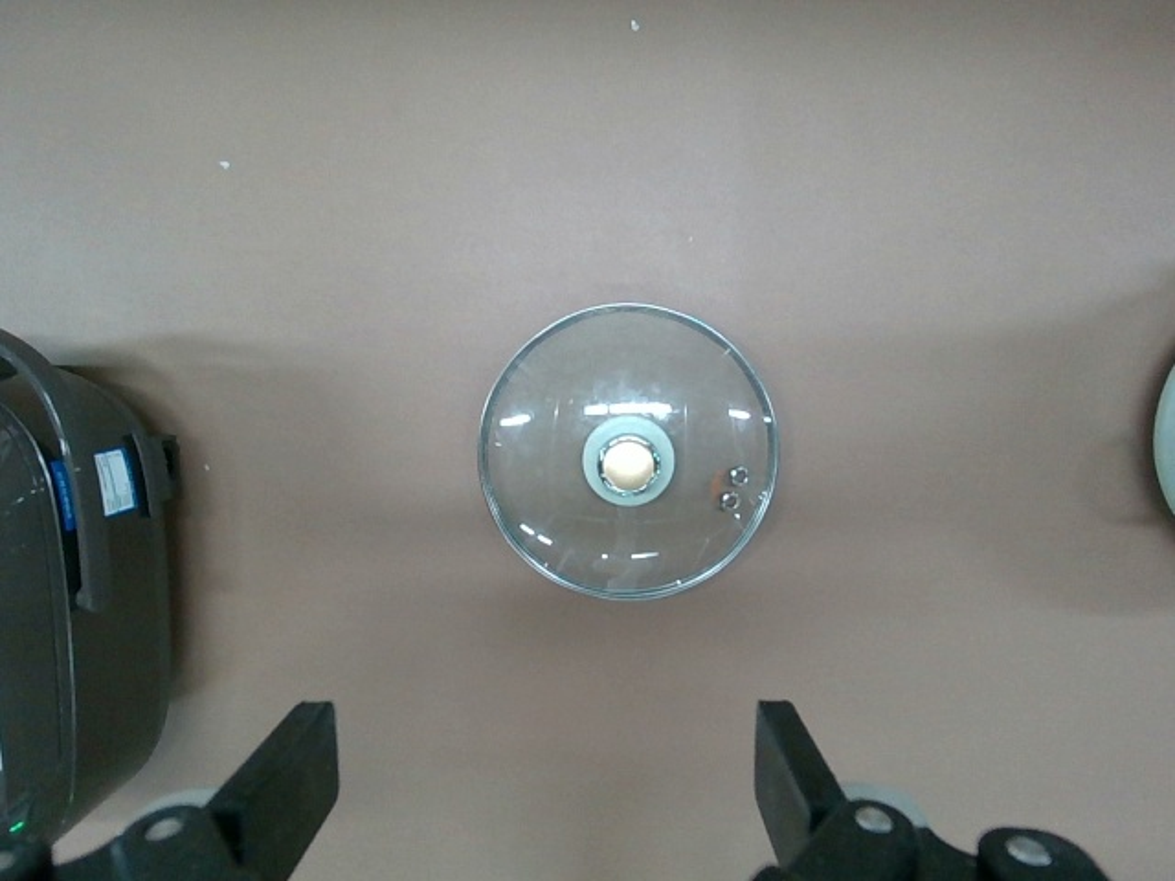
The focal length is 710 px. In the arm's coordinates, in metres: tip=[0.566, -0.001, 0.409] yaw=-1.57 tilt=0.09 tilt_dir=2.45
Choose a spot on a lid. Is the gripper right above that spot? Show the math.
Lid: at (628, 454)
Going straight down, the gripper lands at: (606, 458)
Error right in the image ≈ 0.017 m
Error up in the image ≈ 0.003 m
Image right, in the arm's axes = (cos(yaw), sin(yaw)) = (cos(-1.57), sin(-1.57)) = (0.001, -1.000)
Image up, in the arm's axes = (-sin(yaw), cos(yaw)) = (1.000, 0.001)
Move = error right × image right + error up × image up = 0.017 × (0.001, -1.000) + 0.003 × (1.000, 0.001) = (0.003, -0.017) m
Goal = tip + move = (0.566, -0.001) + (0.003, -0.017) = (0.569, -0.018) m
Distance to move = √(0.003² + (-0.017)²) = 0.017 m
Lined up (within 0.02 m)? 0.017 < 0.02, so yes
